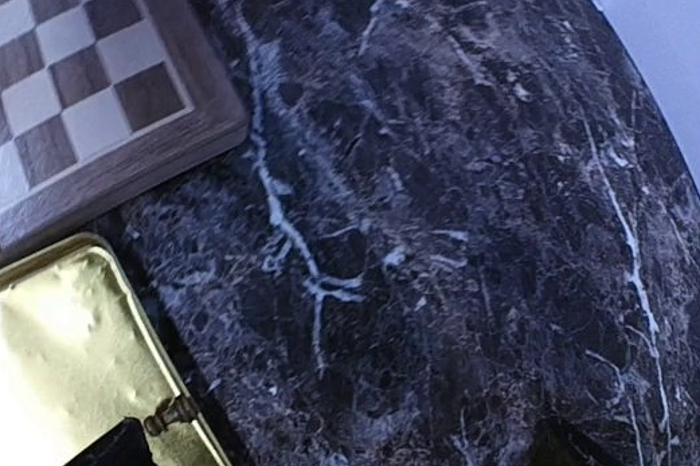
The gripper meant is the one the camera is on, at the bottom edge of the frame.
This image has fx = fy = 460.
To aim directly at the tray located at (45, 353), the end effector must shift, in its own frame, down.
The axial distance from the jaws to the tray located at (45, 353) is 84 mm.
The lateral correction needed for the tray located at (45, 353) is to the left.
